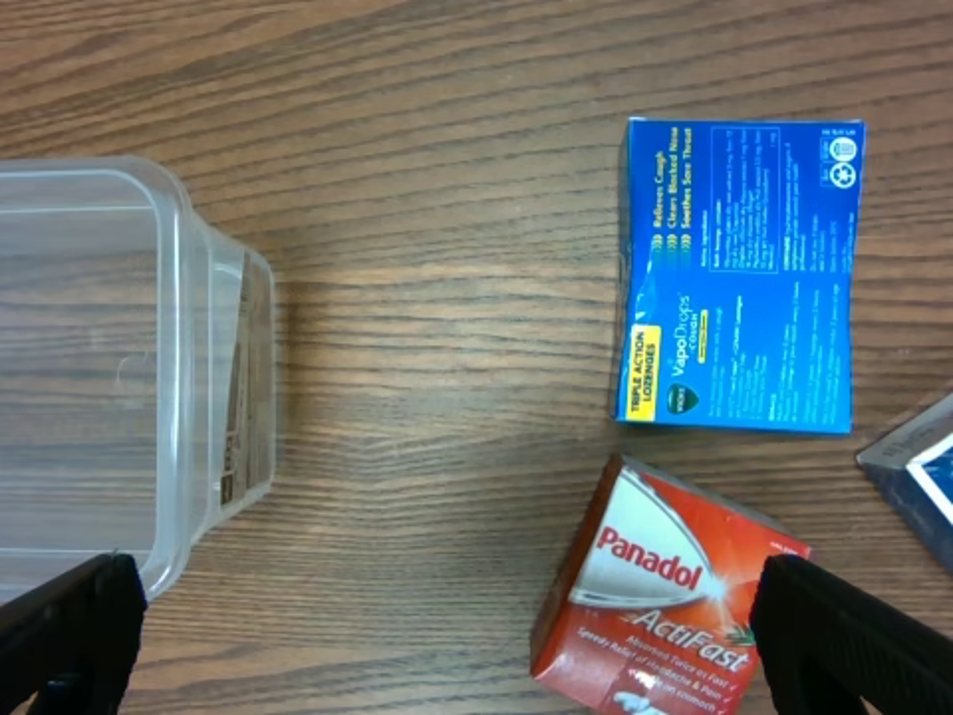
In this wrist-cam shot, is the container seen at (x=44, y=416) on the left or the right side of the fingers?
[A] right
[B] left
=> B
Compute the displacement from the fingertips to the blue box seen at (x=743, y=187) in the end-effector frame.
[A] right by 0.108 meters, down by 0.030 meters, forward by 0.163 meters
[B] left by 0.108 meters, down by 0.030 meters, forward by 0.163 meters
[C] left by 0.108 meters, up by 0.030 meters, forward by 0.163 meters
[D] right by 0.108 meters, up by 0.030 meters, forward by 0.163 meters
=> D
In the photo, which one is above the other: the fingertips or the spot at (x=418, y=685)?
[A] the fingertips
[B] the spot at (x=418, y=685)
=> A
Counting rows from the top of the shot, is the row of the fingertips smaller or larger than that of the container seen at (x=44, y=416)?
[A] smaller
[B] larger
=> B
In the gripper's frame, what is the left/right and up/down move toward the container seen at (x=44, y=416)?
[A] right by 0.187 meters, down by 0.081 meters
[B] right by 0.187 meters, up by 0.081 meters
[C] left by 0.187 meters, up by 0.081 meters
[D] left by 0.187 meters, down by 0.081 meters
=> D
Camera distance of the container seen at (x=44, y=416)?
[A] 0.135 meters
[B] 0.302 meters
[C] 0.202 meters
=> B
